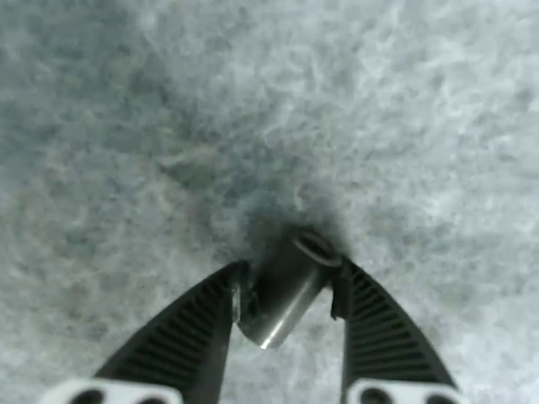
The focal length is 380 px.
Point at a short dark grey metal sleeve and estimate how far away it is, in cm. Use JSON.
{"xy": [304, 264], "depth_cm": 10.3}
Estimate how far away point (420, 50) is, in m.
0.096
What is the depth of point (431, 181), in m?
0.107
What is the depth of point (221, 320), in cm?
10.1
